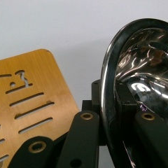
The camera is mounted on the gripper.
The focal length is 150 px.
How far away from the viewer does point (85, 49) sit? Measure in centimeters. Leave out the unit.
21.3
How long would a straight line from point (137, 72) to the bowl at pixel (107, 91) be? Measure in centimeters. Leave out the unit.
10.2
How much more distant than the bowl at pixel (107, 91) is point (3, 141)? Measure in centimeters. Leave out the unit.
6.7
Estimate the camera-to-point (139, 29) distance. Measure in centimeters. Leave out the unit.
11.7
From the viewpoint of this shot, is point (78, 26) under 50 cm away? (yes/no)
yes
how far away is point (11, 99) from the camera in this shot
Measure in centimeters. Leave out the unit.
16.7
